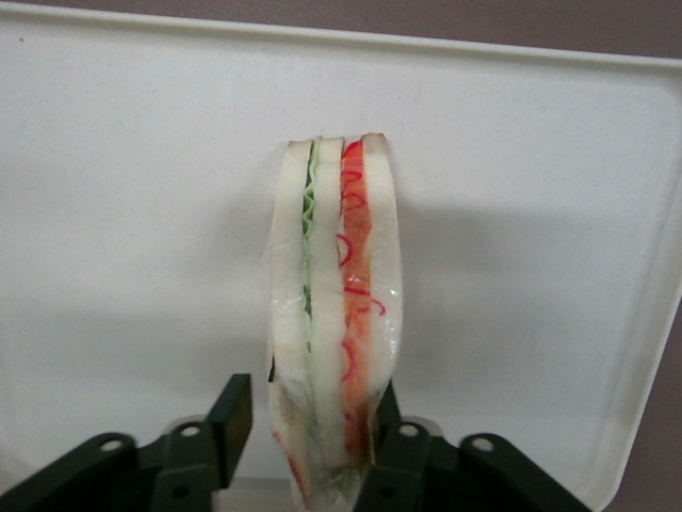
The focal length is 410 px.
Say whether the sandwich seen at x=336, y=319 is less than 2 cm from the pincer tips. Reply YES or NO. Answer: NO
